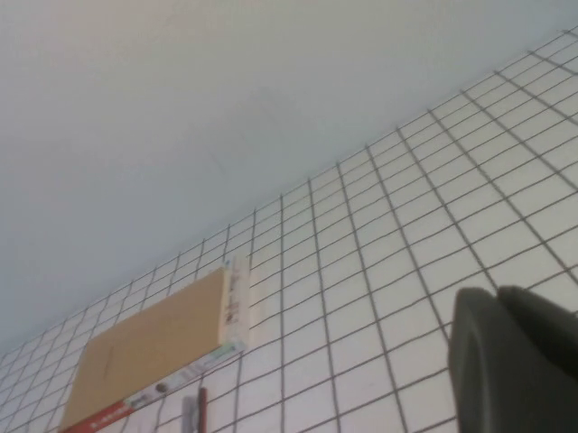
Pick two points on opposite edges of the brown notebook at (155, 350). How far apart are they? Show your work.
Actual span ≈ 23.2 cm
Opposite edges: (68, 400), (249, 298)
Span in the image = √((249 - 68)² + (400 - 298)²) = 208 px
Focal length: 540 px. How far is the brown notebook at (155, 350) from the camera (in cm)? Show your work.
Distance = focal length · actual span / span in the image = 540 · 23.2 / 208 = 60.2 cm
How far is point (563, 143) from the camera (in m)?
0.50
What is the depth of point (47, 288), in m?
0.89
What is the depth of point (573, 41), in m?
0.65
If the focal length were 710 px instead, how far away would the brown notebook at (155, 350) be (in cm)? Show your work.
Distance = focal length · actual span / span in the image = 710 · 23.2 / 208 = 79.2 cm
